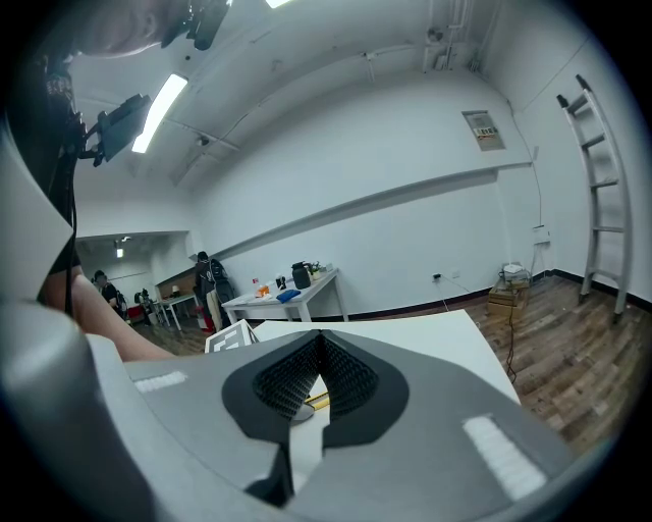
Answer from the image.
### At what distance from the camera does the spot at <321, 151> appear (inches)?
roughly 65.8 inches

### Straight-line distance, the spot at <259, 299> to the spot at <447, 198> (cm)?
roughly 216.5 centimeters

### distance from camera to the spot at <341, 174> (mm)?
roughly 1647 millimeters

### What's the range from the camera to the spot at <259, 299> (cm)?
roughly 126.2 centimeters

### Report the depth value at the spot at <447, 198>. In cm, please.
roughly 135.7 centimeters

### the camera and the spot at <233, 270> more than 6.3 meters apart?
no

